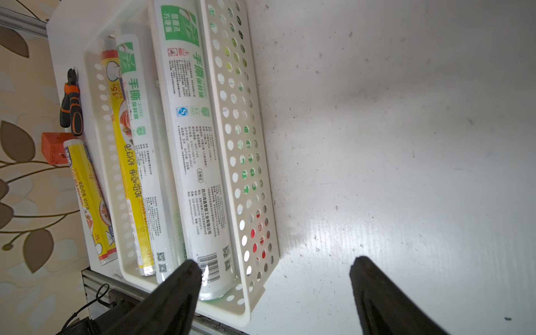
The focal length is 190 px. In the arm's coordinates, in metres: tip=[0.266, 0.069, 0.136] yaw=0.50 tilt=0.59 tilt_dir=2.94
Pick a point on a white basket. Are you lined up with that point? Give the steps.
White basket: at (229, 310)
Where the gripper would land: (323, 202)
Offset right in the image: about -0.073 m
Offset up in the image: about -0.092 m
Image right, in the arm's axes = (cos(yaw), sin(yaw)) = (cos(0.50), sin(0.50)) = (0.878, 0.479)
Image up, in the arm's axes = (-sin(yaw), cos(yaw)) = (-0.479, 0.878)
Move = offset right * image right + offset up * image up = -0.073 * (0.878, 0.479) + (-0.092) * (-0.479, 0.878) = (-0.020, -0.116) m
Goal = tip + move = (0.266, 0.069) + (-0.020, -0.116) = (0.246, -0.047) m
Length of the move = sqrt((-0.020)^2 + (-0.116)^2) = 0.118 m
Lined up (within 0.02 m)? 0.118 >= 0.02, so no
